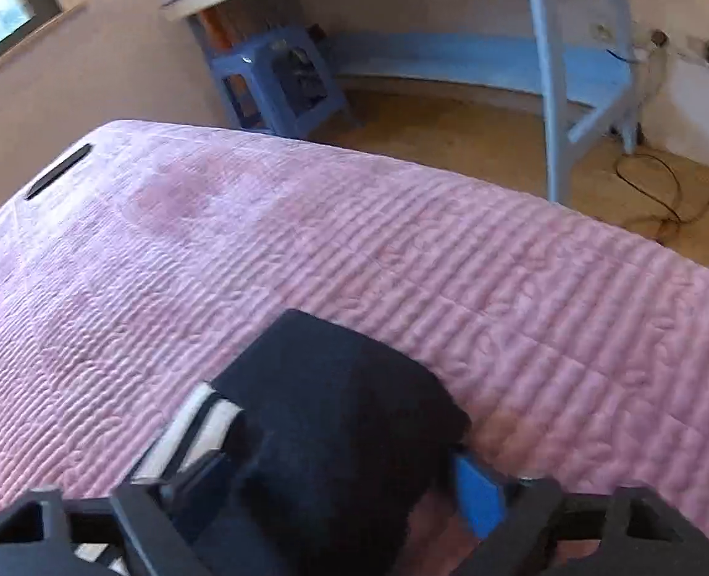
Identify whichever of the surface at (x=81, y=304) and the surface at (x=425, y=494) lies farther from the camera.
surface at (x=81, y=304)
farther from camera: the surface at (x=388, y=165) or the surface at (x=708, y=384)?
surface at (x=388, y=165)
What is the depth value of the surface at (x=334, y=181) in centimetres? Digits only.
27.2
The surface at (x=51, y=132) is how far from the camera in centimetres? Digits only.
131.4
